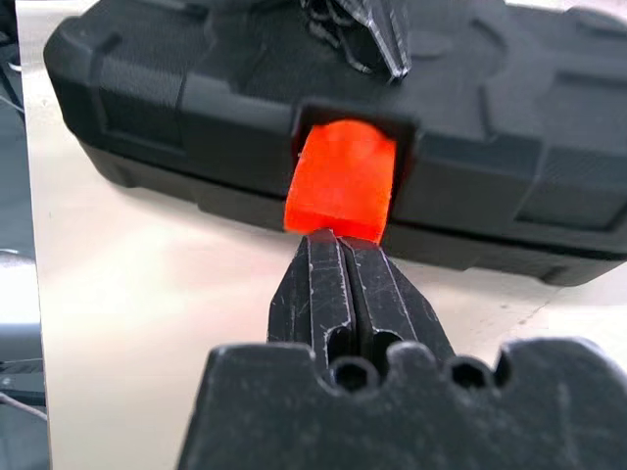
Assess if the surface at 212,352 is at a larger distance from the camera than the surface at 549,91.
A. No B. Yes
A. No
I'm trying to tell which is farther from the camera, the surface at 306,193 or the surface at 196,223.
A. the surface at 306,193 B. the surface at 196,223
B. the surface at 196,223
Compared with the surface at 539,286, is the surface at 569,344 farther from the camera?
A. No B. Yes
A. No
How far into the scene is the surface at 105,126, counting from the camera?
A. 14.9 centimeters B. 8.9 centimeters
A. 14.9 centimeters
